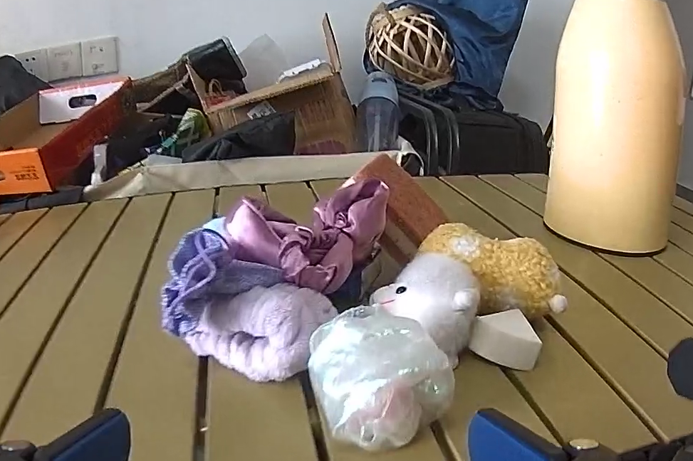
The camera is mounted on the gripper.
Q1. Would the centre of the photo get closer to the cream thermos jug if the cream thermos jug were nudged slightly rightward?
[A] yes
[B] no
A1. [B] no

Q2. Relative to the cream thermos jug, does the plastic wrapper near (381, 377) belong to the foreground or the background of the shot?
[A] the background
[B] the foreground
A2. [B] the foreground

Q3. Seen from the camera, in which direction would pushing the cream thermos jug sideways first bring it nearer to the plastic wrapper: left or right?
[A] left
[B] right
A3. [A] left

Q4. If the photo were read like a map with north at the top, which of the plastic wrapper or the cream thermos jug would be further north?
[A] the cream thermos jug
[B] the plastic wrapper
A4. [A] the cream thermos jug

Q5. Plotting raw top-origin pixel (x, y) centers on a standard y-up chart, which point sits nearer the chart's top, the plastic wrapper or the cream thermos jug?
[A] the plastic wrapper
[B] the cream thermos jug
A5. [A] the plastic wrapper

